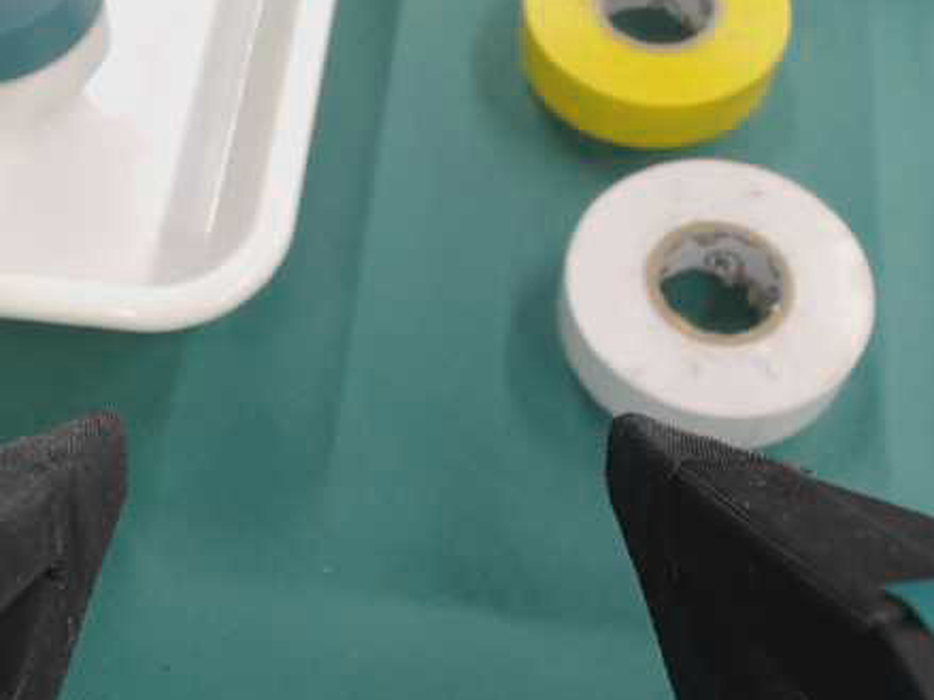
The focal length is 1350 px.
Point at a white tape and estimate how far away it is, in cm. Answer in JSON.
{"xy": [741, 222], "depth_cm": 34.9}
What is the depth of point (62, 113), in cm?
39.0
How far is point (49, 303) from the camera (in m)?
0.31
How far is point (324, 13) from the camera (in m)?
0.35
